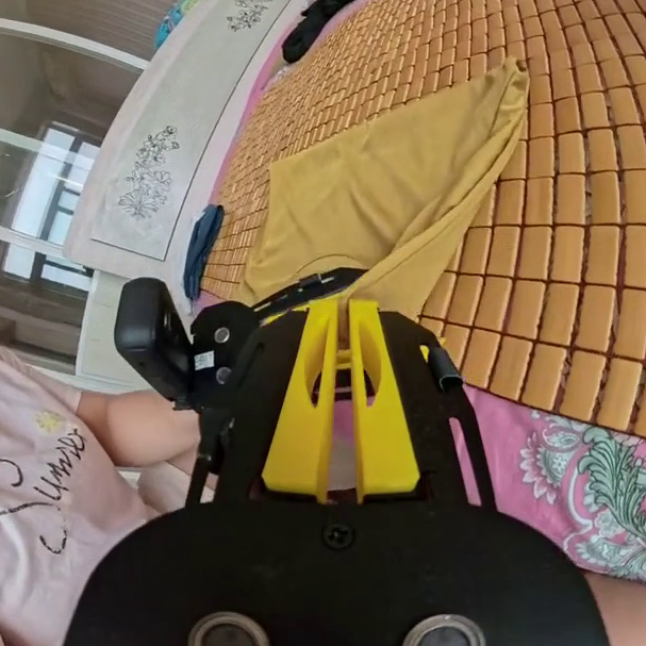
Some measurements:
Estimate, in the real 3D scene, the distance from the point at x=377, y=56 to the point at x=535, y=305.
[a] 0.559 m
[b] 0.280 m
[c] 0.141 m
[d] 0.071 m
a
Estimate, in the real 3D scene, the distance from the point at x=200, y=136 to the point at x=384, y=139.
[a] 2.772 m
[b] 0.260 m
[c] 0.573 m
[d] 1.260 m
d
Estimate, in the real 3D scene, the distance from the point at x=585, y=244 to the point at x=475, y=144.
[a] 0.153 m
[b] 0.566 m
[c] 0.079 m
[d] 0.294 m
a
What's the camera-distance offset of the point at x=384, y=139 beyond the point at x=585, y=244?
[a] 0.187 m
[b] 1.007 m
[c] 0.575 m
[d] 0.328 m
a
